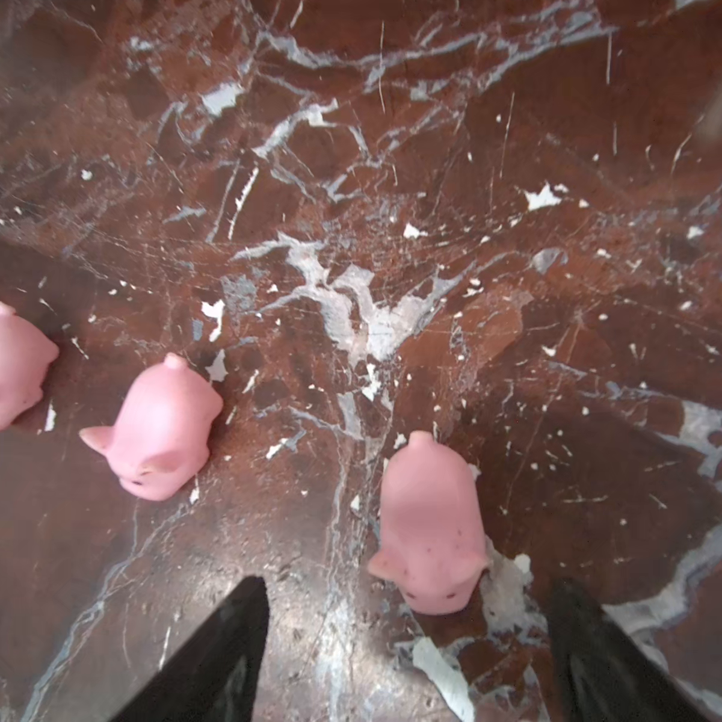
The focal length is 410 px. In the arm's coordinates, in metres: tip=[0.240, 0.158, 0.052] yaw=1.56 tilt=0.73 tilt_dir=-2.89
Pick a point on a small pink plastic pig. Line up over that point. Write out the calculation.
Small pink plastic pig: pixel (431, 558)
Where the gripper would land: (413, 575)
Offset right in the image ≈ 0.005 m
Offset up in the image ≈ 0.004 m
Image right, in the arm's axes = (cos(yaw), sin(yaw)) = (cos(1.56), sin(1.56)) = (0.011, 1.000)
Image up, in the arm's axes = (-sin(yaw), cos(yaw)) = (-1.000, 0.011)
Move = offset right × image right + offset up × image up = 0.005 × (0.011, 1.000) + 0.004 × (-1.000, 0.011) = (-0.004, 0.005) m
Target = tip + move = (0.240, 0.158) + (-0.004, 0.005) = (0.236, 0.163) m
Length of the move = √((-0.004)² + 0.005²) = 0.006 m
Lined up before moving (within 0.02 m)? 0.006 < 0.02, so yes
